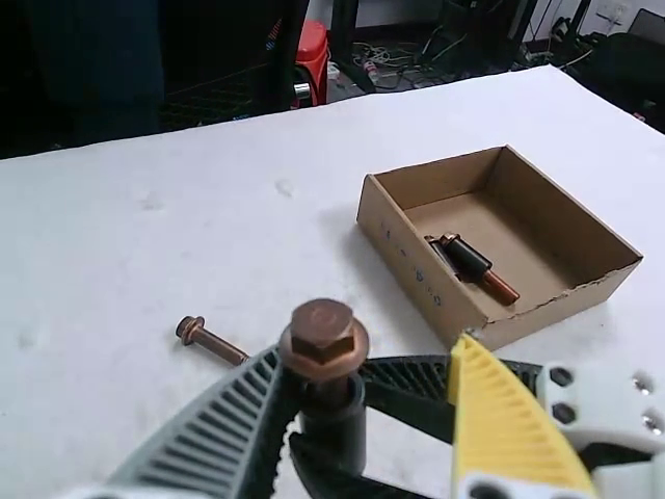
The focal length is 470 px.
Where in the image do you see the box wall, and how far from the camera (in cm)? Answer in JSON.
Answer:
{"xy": [416, 255], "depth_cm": 33.1}

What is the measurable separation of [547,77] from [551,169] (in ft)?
0.736

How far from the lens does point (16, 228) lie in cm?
36.3

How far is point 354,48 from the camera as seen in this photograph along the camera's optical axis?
8.463 ft

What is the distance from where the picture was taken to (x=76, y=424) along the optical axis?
0.859 feet

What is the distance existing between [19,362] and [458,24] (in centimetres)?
264.8

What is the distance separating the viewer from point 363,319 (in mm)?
326

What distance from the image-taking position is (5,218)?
369 millimetres

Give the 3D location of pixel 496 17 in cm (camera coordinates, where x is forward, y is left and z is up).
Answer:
(235.9, -81.5, 117.3)

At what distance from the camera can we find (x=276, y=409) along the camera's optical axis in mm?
96

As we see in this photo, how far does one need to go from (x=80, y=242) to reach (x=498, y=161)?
0.366 m

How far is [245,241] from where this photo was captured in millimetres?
369

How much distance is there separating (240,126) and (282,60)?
306 mm

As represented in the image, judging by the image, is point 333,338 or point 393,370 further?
point 393,370

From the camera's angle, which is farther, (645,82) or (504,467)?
(645,82)

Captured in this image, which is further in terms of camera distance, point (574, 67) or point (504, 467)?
point (574, 67)

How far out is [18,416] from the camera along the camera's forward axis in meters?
0.262

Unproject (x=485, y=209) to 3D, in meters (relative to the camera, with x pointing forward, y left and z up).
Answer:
(0.440, -0.143, 0.039)
